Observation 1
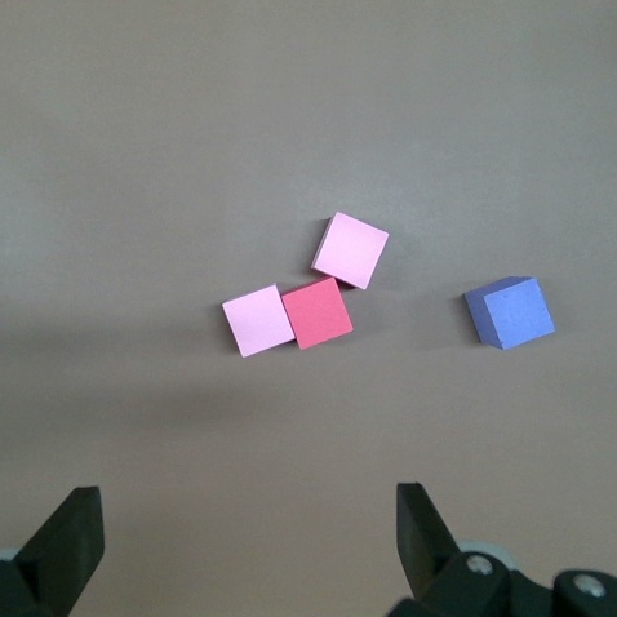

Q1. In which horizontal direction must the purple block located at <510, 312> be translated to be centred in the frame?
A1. Left.

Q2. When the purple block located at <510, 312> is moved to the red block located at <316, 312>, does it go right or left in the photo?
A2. Left.

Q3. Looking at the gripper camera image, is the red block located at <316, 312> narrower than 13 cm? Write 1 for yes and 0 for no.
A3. 1

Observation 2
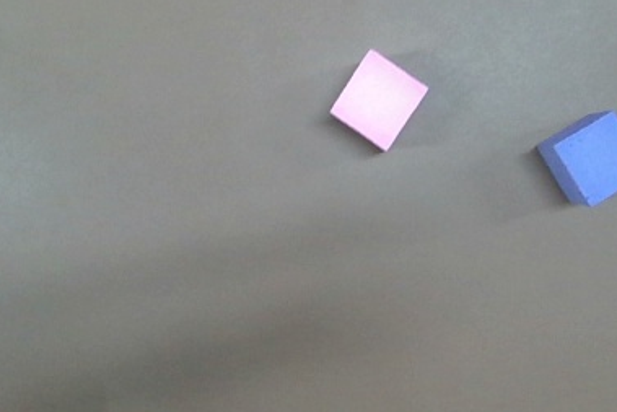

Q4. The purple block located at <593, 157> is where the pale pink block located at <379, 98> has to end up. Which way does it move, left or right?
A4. Right.

